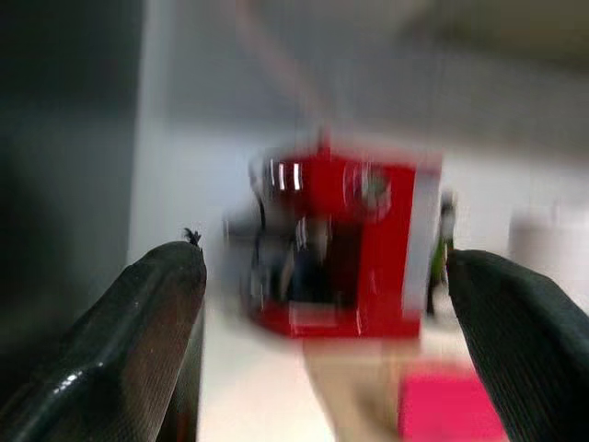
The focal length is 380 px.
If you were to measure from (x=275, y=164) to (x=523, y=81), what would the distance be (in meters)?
0.704

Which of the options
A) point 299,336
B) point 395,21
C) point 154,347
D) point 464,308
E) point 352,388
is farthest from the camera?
point 395,21

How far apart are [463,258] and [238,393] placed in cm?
29.8

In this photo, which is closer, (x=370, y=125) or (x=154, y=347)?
(x=154, y=347)

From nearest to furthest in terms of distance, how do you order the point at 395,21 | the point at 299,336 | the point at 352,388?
the point at 352,388 → the point at 299,336 → the point at 395,21

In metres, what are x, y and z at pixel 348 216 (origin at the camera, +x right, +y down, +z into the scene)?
(0.073, -0.008, 0.539)

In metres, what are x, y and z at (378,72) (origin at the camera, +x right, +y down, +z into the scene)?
(0.178, -0.331, 0.821)

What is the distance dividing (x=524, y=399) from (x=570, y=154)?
42.75 inches

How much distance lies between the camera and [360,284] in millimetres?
541

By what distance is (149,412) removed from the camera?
6.8cm

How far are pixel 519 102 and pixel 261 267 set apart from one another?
0.748 metres

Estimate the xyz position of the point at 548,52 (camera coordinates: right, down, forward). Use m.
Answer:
(0.576, -0.391, 0.852)

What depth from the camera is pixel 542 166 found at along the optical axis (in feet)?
2.974

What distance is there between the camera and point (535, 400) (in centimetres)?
6.6

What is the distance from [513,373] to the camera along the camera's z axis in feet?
0.237

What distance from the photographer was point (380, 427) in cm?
29.5

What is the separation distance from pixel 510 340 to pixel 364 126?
78.9 centimetres

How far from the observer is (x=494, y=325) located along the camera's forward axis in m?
0.079

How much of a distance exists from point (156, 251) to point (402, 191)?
491 millimetres

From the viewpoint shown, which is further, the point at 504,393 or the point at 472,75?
the point at 472,75

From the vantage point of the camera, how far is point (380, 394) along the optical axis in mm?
352

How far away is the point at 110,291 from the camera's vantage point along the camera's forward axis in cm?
7.0

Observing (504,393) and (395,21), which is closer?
(504,393)
